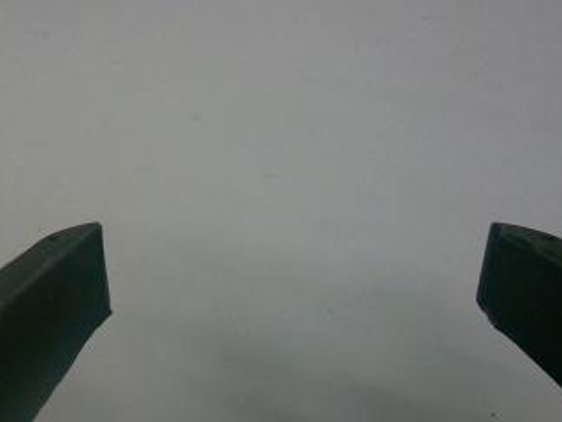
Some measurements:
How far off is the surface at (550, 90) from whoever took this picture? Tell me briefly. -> The z-distance from the camera to the surface at (550, 90) is 22.5 cm.
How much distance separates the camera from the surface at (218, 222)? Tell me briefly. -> The surface at (218, 222) sits 15.8 cm from the camera.
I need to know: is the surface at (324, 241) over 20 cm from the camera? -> no
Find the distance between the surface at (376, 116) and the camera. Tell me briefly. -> The estimated depth of the surface at (376, 116) from the camera is 20.7 cm.
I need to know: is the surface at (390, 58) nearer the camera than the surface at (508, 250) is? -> no
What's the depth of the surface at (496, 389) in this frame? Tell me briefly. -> The surface at (496, 389) sits 12.0 cm from the camera.
